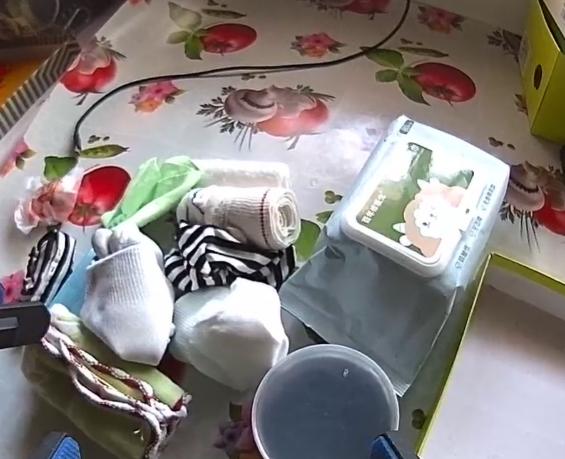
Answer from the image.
Is the folded green-and-white towel located at x=108, y=395 or is the spot at x=494, y=246 the farther one from the camera?
Answer: spot at x=494, y=246
Guess how far the spot at x=48, y=340 is from the lens. Report lengths in mm. No need to be exact.
Answer: 231
what depth is the grey-white sock located at x=126, y=299 at
Report lengths in mm. No need to be exact.
Answer: 236
Could you check which is nearer to the camera, the white sock located at x=230, y=331 or the rolled cream sock located at x=258, y=210?
Answer: white sock
Say whether the spot at x=6, y=112 is located less than 700mm from the camera that shot this. Reply YES or NO.
Answer: YES
From where the camera stands, is the spot at x=526, y=16 or the spot at x=241, y=351 closer?
Answer: spot at x=241, y=351
distance camera the spot at x=88, y=227
Report lengths in mm. No need to be exact.
Answer: 350
